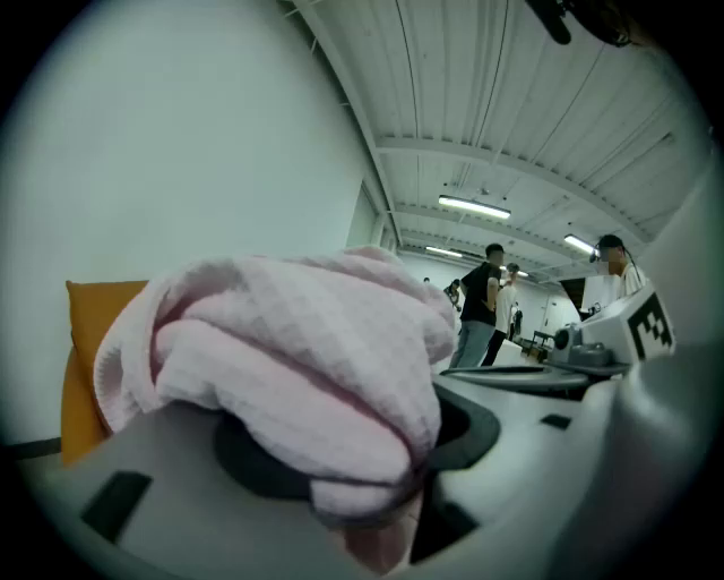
farther item, point (x=402, y=144) vs point (x=282, y=206) = point (x=402, y=144)
depth of point (x=462, y=190) (feet) = 7.9
point (x=236, y=177) depth value (feet) = 2.3
point (x=511, y=235) depth estimate (feet) = 9.5
point (x=236, y=177) to point (x=282, y=206) straight line (feet) = 1.3
dist point (x=402, y=144) to point (x=399, y=178) (feet) = 3.2
range to point (x=399, y=178) (feet) = 8.5
point (x=501, y=235) range from camera (feet) = 10.6
